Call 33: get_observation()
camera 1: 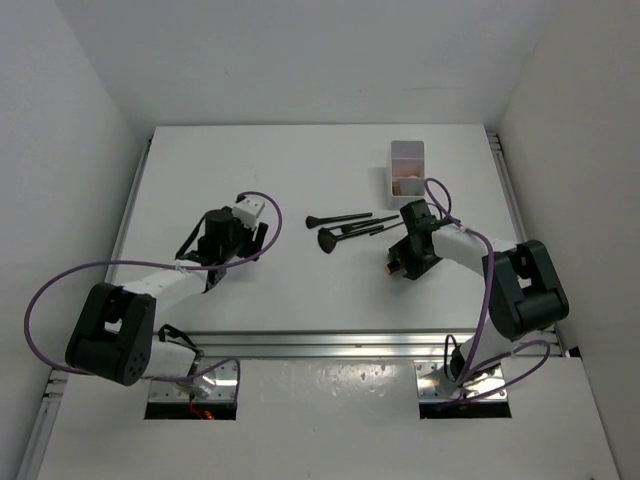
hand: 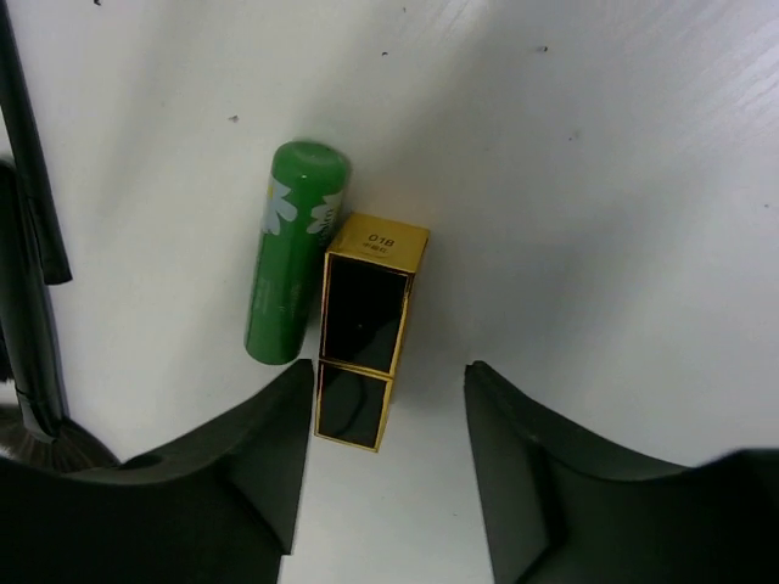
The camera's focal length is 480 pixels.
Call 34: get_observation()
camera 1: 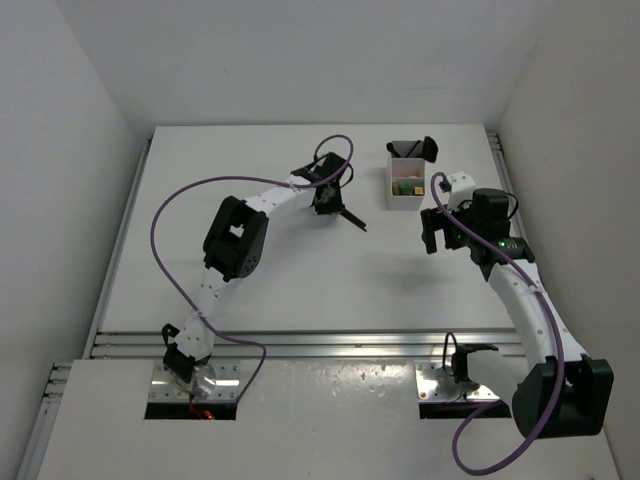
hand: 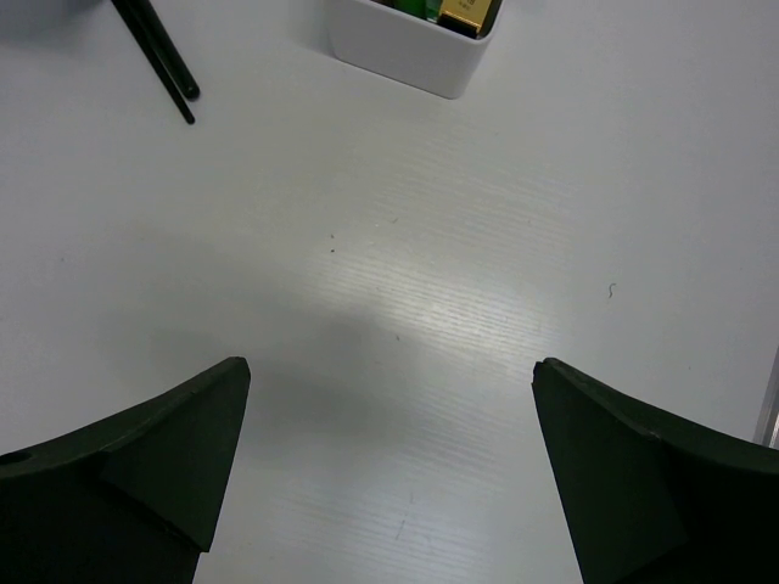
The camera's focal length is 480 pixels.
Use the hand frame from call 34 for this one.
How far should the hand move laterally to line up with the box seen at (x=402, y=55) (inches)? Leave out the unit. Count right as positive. 0.3
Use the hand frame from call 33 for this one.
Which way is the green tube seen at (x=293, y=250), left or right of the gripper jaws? left
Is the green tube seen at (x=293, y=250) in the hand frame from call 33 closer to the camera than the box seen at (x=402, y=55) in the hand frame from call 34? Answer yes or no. yes
